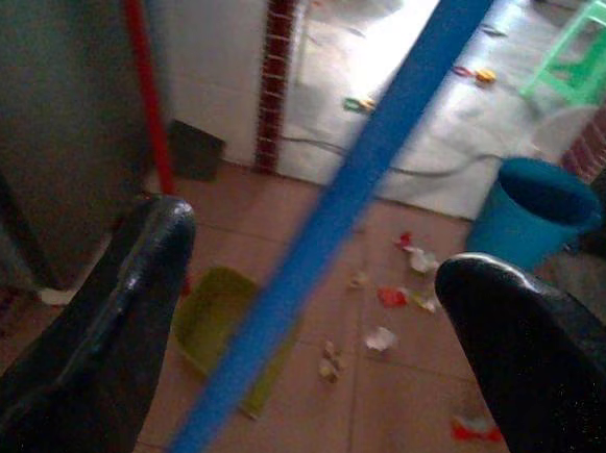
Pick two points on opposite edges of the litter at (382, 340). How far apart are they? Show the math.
Real size ≈ 6.9 cm
Opposite edges: (369, 334), (395, 347)
Apparent size = √((395 - 369)² + (347 - 334)²) = 29 px
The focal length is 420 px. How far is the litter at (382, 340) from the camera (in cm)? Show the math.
Depth = focal length · real size / apparent size = 420 · 6.9 / 29 = 99.9 cm
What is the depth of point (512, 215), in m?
1.04
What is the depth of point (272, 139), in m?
1.25
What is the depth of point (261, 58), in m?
1.09
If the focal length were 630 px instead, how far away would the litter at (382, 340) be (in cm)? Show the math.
Depth = focal length · real size / apparent size = 630 · 6.9 / 29 = 149.9 cm
